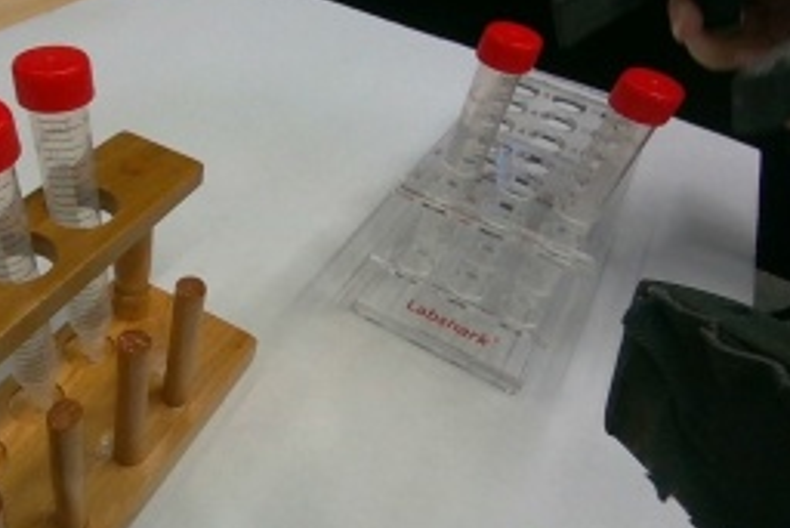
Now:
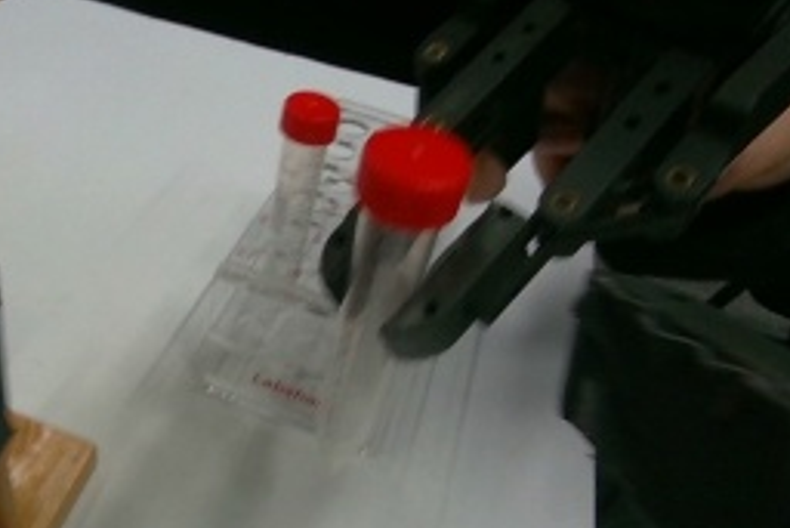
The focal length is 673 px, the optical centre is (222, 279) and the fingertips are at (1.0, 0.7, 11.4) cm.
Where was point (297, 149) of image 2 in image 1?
[489, 78]
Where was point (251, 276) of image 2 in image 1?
[427, 194]
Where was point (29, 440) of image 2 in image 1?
[204, 318]
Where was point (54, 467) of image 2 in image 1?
[218, 348]
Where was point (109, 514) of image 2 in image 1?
[263, 402]
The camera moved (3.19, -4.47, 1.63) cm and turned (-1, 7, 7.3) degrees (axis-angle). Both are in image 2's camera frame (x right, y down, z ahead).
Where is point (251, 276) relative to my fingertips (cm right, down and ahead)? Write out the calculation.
Match in image 1: (427, 194)
Lens distortion: small
Without the rotation = (427, 194) rotated by (1, -7, -7.3) degrees = (328, 165)
Parallax in y = 165 − 276 = -111 px
Pixels from centre = 165 − 279 = -114 px
Depth = (focal length × move down − pixels from centre × move ahead) / parallax = (673 × (-4.47) − (-114) × 1.63) / (-111) = (-3008.31 − (-185.82)) / (-111) = -2822.49 / (-111) = 25.4 cm
Right of the camera = (x − centre x) × depth / focal length = (251 − 222) × 25.4 / 673 = 1.1 cm
Down from the camera = (y − centre y) × depth / focal length = (276 − 279) × 25.4 / 673 = -0.1 cm
Offset = (right, down, depth) − fingertips = (1.1, -0.1, 25.4) − (1.0, 0.7, 11.4) = (0.1, -0.8, 14.0) cm
If I closed now, would that point be between the fingertips? no
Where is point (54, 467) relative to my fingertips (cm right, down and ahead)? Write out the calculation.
Match in image 1: (218, 348)
Lens distortion: small
Without the rotation = (218, 348) rotated by (1, -7, -7.3) degrees = (144, 342)
Parallax in y = 342 − 467 = -125 px
Pixels from centre = 342 − 279 = 63 px
Depth = (focal length × move down − pixels from centre × move ahead) / parallax = (673 × (-4.47) − 63 × 1.63) / (-125) = (-3008.31 − 102.69) / (-125) = -3111 / (-125) = 24.9 cm
Right of the camera = (x − centre x) × depth / focal length = (54 − 222) × 24.9 / 673 = -6.2 cm
Down from the camera = (y − centre y) × depth / focal length = (467 − 279) × 24.9 / 673 = 7.0 cm
Offset = (right, down, depth) − fingertips = (-6.2, 7.0, 24.9) − (1.0, 0.7, 11.4) = (-7.2, 6.3, 13.5) cm
If I closed now, would that point be between the fingertips? no
